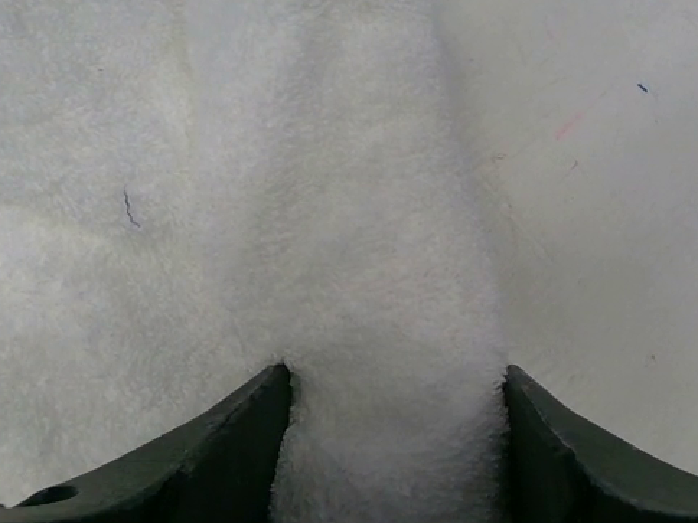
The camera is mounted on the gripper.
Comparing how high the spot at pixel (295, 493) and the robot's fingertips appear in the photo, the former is lower.
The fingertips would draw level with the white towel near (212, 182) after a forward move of 4.1 cm.
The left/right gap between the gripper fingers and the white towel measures 4.9 cm to the left.
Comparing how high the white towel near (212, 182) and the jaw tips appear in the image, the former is higher.
